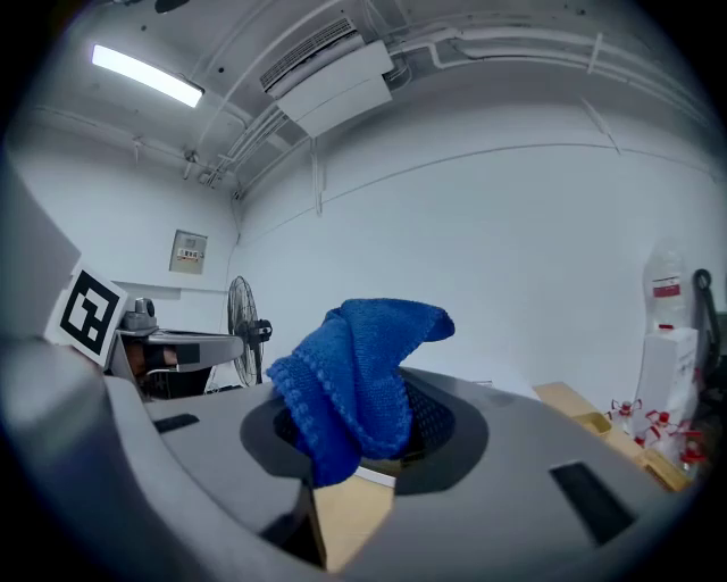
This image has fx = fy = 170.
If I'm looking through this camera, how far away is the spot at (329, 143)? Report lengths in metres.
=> Approx. 1.59 meters
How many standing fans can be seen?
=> There is one standing fan.
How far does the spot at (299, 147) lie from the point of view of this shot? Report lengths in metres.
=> Approx. 1.79 meters
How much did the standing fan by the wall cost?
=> The photo can't show what the fan cost, so I can't tell.
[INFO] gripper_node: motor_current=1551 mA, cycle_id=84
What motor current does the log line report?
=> The log line reports a motor current of 1551 mA.
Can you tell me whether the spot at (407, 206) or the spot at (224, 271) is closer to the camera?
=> The spot at (407, 206)
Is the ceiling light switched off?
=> No, it's on.
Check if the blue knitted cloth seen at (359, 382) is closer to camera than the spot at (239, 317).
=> Yes
